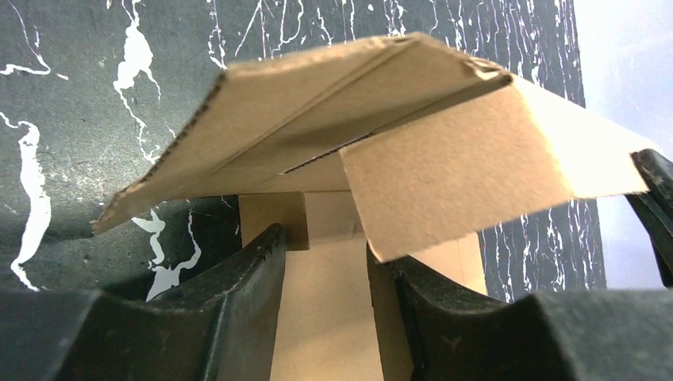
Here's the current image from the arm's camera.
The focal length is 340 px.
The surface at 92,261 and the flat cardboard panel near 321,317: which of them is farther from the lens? The flat cardboard panel near 321,317
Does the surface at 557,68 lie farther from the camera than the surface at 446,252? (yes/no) Yes
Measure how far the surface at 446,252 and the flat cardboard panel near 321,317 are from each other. Approx. 5.1 in
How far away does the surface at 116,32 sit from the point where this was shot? Approx. 5.5 in
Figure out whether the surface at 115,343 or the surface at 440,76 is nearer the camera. The surface at 115,343
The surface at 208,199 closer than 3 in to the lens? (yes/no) No
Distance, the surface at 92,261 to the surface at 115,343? Approx. 4.3 in
